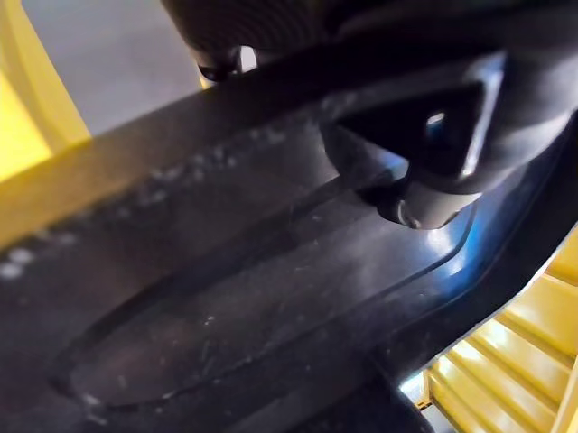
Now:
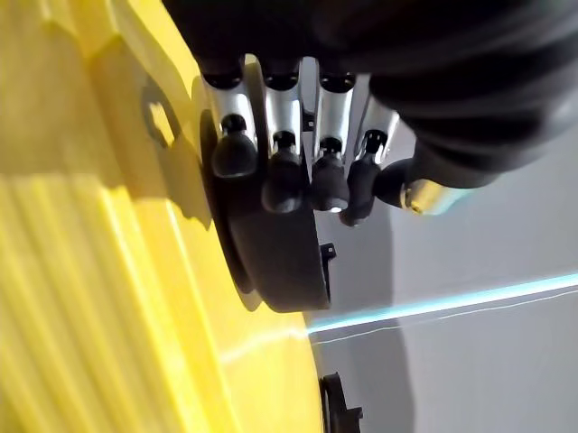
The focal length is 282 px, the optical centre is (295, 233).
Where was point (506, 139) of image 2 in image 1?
on the gripper
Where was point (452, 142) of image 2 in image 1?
on the gripper
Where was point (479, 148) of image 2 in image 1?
on the gripper
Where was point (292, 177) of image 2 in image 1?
moved
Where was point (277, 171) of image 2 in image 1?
moved
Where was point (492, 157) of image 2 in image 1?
on the gripper
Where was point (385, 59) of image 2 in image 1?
on the gripper
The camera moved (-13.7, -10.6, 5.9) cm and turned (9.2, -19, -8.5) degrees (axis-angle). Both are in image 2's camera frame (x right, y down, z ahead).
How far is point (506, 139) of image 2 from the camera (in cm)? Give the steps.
In image 1: it moves with the camera, so can't triangulate
Depth by eye ≈ 6.2 cm
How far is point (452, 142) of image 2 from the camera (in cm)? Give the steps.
In image 1: it moves with the camera, so can't triangulate
Depth by eye ≈ 7.0 cm
